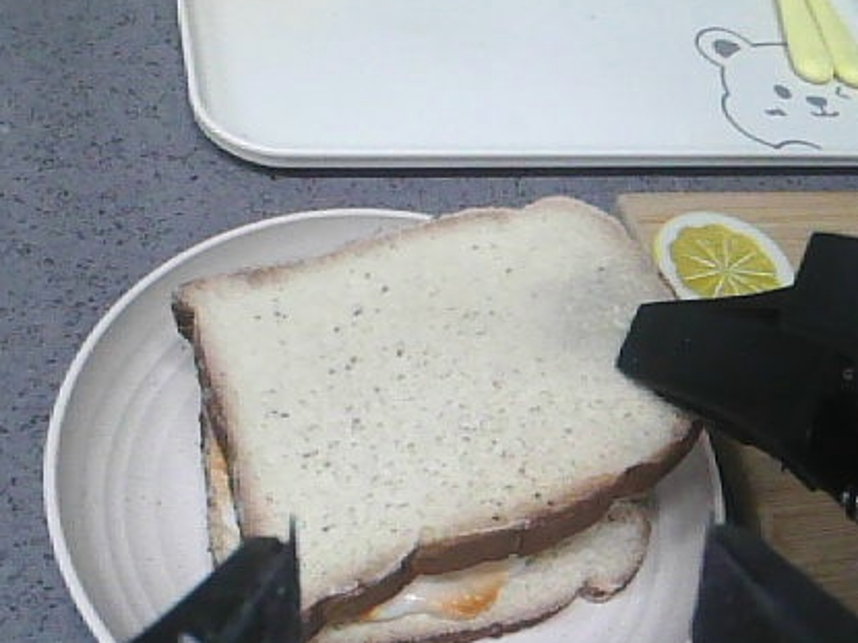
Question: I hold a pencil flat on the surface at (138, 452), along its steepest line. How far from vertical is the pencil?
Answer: 66 deg.

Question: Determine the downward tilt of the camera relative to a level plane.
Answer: 49 deg.

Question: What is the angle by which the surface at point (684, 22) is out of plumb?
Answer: 90 deg.

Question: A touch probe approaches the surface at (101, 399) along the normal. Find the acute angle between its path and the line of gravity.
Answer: 59 deg.

